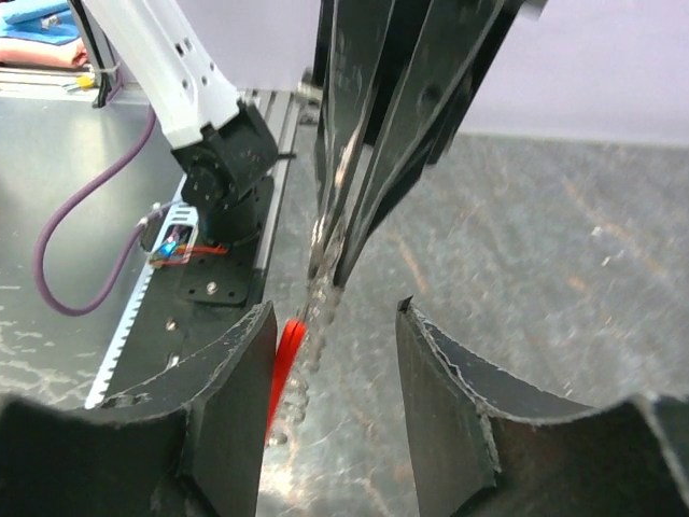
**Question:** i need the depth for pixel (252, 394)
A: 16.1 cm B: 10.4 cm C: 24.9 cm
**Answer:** B

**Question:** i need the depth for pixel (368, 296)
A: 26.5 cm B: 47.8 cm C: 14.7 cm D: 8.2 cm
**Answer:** B

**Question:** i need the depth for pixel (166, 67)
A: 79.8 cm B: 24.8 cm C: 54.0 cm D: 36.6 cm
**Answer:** D

